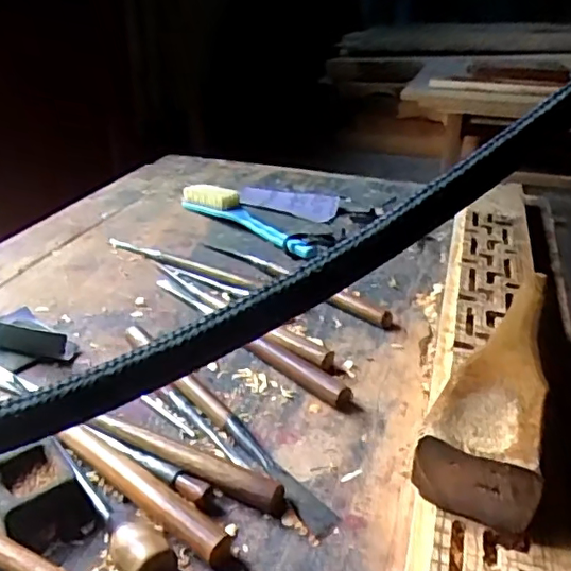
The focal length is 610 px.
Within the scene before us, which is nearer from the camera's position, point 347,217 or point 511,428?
point 511,428

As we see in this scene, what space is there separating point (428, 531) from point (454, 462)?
0.134 ft

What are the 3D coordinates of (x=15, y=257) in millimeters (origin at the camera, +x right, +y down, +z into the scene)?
(-295, -31, 665)

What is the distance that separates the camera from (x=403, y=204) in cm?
85.6

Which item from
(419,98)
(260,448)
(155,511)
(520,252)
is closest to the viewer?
(155,511)

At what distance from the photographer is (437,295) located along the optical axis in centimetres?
62.1

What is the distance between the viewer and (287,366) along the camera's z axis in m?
0.486

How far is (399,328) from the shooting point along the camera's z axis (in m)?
0.557

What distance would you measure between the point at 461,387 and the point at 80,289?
1.324ft

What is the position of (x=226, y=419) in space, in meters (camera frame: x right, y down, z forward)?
(-0.041, 0.094, 0.424)

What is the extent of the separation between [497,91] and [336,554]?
2094 mm

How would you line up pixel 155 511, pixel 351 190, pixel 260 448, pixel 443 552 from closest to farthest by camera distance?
pixel 443 552 < pixel 155 511 < pixel 260 448 < pixel 351 190

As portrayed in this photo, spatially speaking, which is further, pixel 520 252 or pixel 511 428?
pixel 520 252

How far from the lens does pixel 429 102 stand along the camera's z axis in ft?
6.760

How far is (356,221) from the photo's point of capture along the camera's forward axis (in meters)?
0.794

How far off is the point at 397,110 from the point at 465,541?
2.719 meters

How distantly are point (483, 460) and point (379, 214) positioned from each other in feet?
1.782

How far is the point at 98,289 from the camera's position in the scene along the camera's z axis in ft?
2.000

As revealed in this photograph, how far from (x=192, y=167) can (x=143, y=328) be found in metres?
0.483

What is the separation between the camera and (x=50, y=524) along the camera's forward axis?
351mm

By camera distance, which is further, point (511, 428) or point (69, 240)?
point (69, 240)

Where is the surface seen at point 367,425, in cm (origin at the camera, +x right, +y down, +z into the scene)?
(5.9, 10.1, 43.9)

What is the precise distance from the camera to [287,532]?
355 millimetres
